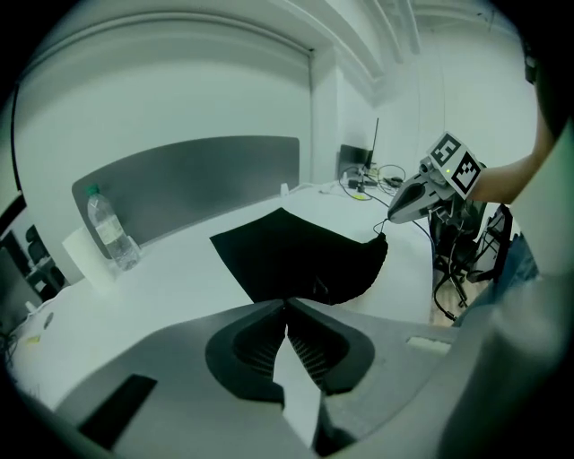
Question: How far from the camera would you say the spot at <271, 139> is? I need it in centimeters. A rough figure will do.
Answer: The range from the camera to the spot at <271, 139> is 45cm.

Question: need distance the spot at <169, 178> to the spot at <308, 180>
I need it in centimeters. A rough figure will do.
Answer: The 3D distance between the spot at <169, 178> and the spot at <308, 180> comes to 96cm.

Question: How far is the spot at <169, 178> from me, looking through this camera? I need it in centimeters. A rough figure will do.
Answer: The spot at <169, 178> has a depth from the camera of 29cm.

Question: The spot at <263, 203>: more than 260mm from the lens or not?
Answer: yes

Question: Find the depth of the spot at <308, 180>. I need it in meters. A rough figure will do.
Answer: The spot at <308, 180> lies at roughly 1.07m from the camera.

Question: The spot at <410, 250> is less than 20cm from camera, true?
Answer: no

